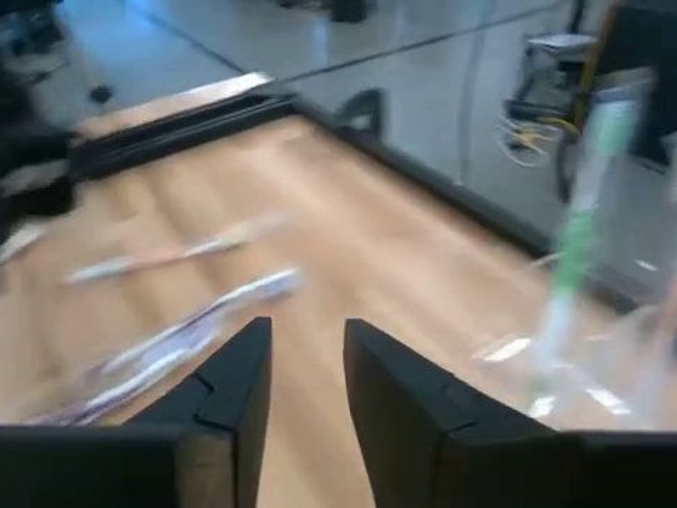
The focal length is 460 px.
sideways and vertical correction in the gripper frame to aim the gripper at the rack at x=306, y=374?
right: 0.012 metres and down: 0.141 metres

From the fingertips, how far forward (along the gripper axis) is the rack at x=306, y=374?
approximately 0.185 metres

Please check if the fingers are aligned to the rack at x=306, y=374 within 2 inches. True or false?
false

